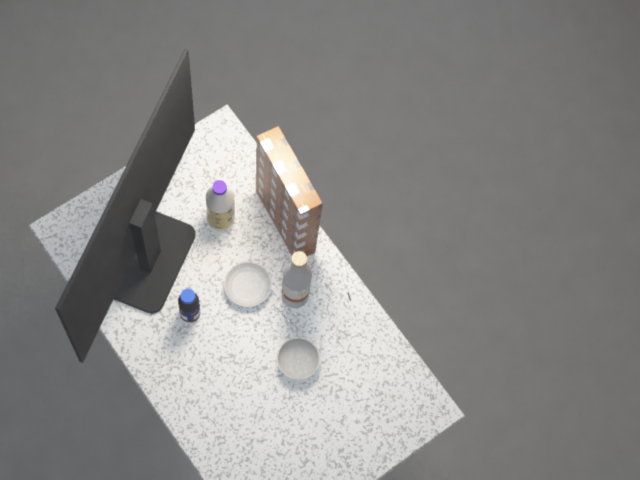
Say how far the bottle at (296, 281) is from the box at (287, 192). In m, please.
Answer: 0.19
Which sits closer to the camera, the surface at (14, 122) or the bottle at (296, 281), in this frame?
Answer: bottle at (296, 281)
hey which is further back, the box at (287, 192) or the surface at (195, 72)
Answer: surface at (195, 72)
Estimate depth: the surface at (301, 368). In m, please.
Answer: 2.66
I need to know which of the surface at (495, 437) and the surface at (98, 304) is farther from the camera.
Answer: surface at (495, 437)
Distance of the surface at (619, 375) from the lens in m?
Answer: 3.43
At what distance from the camera does the surface at (106, 222) appear in m?
Answer: 2.29
Judging from the image, how far is the surface at (106, 222) from the surface at (301, 368) in m?
Answer: 0.59
